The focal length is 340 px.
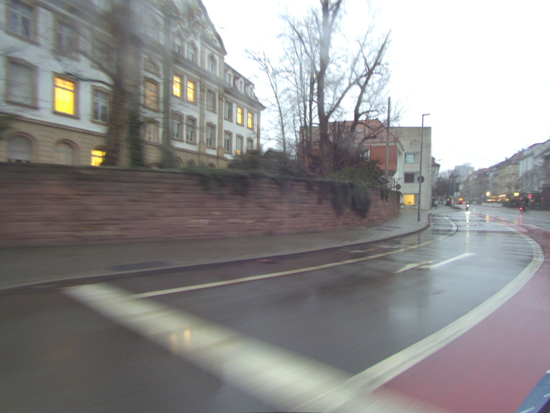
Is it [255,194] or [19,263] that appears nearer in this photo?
[19,263]

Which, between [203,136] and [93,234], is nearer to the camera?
[93,234]

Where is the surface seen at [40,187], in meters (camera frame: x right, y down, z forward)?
(-6.85, -0.55, 10.17)

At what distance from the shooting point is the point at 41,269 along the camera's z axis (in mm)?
7305

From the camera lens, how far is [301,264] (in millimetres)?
15139

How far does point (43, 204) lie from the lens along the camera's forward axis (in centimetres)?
1026

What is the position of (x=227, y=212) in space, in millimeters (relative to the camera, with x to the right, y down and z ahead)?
(-1763, 212, 12876)

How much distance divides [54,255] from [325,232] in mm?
10441

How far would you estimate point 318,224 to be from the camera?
16.0 m

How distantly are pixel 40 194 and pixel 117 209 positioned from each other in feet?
6.85

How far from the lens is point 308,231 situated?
15604 millimetres

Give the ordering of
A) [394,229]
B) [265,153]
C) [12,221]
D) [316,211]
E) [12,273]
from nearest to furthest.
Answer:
1. [12,273]
2. [12,221]
3. [265,153]
4. [316,211]
5. [394,229]

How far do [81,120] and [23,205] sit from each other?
20057 mm

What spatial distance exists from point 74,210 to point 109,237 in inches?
49.5

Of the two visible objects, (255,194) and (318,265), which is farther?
(318,265)

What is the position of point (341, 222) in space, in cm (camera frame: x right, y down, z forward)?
(344, 78, 1746)

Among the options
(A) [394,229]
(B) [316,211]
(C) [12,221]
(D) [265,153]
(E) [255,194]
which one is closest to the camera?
(C) [12,221]

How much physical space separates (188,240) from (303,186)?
581 cm

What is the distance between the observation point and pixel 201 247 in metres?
10.4

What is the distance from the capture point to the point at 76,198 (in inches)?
417

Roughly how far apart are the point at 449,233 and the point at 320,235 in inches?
330

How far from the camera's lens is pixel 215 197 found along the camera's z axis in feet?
41.4

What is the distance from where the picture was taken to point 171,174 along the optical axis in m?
11.8
